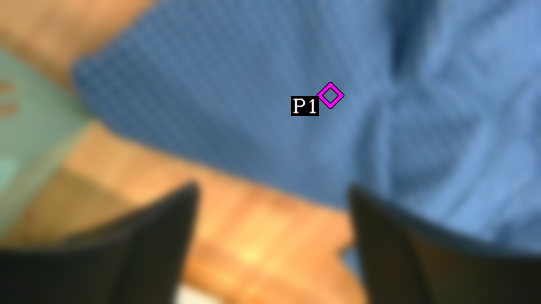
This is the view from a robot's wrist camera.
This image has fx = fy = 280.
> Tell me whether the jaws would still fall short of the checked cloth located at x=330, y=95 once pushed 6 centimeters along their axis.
yes
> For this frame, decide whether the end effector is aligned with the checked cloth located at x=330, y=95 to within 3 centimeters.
no
